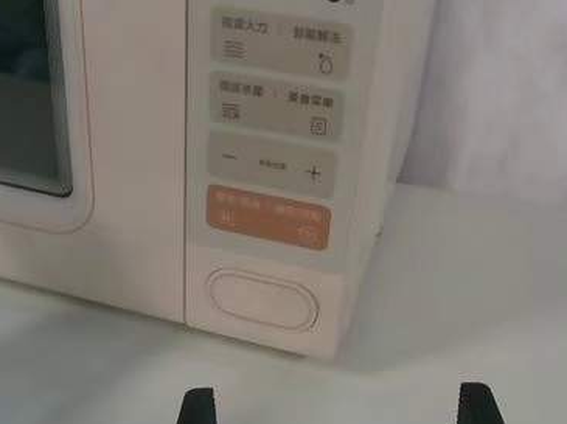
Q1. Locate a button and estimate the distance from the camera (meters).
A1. (264, 298), 0.298m

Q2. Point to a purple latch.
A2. I can't spot any purple latch.

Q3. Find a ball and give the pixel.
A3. I don't see any ball in this image.

